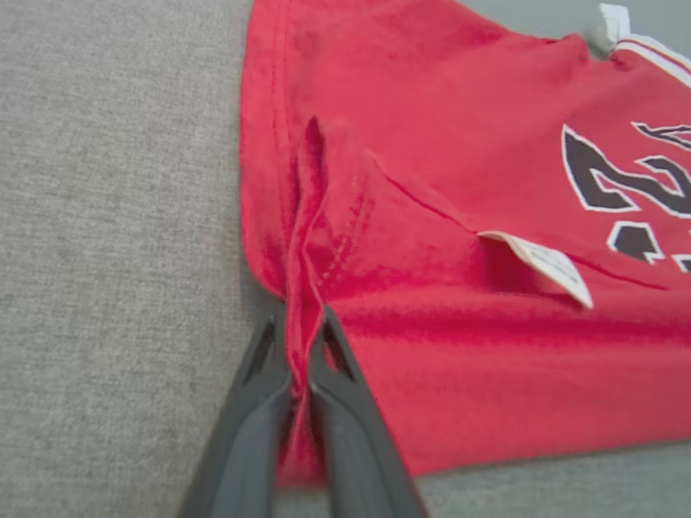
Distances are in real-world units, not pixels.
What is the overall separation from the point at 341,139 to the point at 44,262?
0.093 metres

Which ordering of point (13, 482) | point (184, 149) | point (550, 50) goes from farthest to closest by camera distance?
point (550, 50) → point (184, 149) → point (13, 482)

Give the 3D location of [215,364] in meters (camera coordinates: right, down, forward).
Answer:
(-0.032, 0.026, 0.108)

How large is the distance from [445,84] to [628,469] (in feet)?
0.522

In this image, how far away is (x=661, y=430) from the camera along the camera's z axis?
135 millimetres

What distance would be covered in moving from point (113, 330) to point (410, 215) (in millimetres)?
91

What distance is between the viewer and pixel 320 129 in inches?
5.65

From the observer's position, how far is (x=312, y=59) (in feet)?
0.600

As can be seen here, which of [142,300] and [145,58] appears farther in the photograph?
[145,58]

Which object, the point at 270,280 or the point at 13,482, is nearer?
the point at 13,482

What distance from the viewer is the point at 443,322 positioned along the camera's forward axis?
0.407 feet

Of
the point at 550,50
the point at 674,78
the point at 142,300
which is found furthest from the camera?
the point at 674,78

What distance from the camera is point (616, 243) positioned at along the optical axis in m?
0.170

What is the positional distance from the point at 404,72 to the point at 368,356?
0.450 ft

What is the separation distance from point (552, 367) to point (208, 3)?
0.216m

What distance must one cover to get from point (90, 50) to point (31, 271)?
0.103 meters

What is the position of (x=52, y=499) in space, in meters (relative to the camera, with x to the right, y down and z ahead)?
(-0.059, 0.049, 0.083)

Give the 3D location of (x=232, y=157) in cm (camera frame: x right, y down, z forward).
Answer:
(-3.8, -3.4, 14.6)

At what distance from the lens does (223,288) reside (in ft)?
0.390

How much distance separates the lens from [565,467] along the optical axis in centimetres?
12.5

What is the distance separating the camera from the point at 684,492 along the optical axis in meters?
0.134

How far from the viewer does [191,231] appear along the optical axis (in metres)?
0.125

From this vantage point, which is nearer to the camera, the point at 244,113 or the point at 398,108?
the point at 244,113
